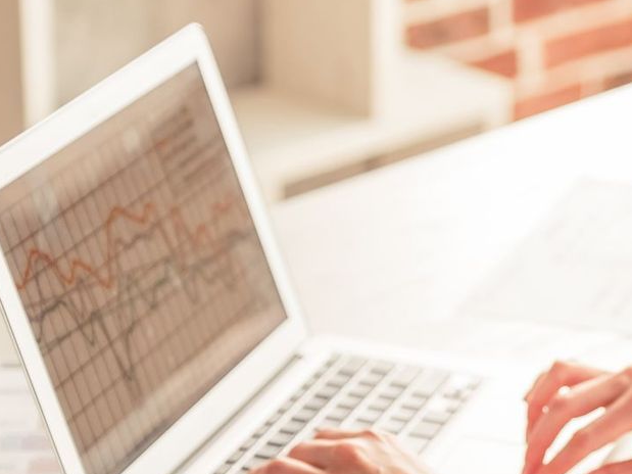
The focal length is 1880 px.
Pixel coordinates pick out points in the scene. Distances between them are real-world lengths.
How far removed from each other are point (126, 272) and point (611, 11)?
7.20 ft

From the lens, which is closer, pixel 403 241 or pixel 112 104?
pixel 112 104

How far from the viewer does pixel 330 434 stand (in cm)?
132

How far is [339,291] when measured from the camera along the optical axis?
1.66 m

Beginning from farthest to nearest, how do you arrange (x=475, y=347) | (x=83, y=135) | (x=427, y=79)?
1. (x=427, y=79)
2. (x=475, y=347)
3. (x=83, y=135)

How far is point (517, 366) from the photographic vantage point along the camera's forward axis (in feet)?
4.96

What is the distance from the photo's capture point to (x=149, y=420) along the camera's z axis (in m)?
1.33

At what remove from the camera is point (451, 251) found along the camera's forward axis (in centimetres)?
173

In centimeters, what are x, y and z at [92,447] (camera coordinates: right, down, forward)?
(-15, 14, 127)

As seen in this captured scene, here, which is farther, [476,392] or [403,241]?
[403,241]

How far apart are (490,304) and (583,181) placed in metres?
0.29

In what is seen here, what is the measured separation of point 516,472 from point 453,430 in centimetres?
7

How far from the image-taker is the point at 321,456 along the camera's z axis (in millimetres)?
1289

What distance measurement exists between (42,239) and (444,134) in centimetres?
164

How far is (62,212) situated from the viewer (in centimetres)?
128

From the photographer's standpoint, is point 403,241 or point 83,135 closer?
point 83,135

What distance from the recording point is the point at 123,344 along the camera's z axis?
4.33ft

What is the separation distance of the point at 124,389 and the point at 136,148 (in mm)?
178

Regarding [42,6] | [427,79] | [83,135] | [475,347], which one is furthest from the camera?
[427,79]

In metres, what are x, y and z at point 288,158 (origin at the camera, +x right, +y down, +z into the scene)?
(-0.04, -0.11, 2.61)

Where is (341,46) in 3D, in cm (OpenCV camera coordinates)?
(4, -28, 275)

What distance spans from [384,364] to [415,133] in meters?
1.27

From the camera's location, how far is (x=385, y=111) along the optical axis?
2.73 meters
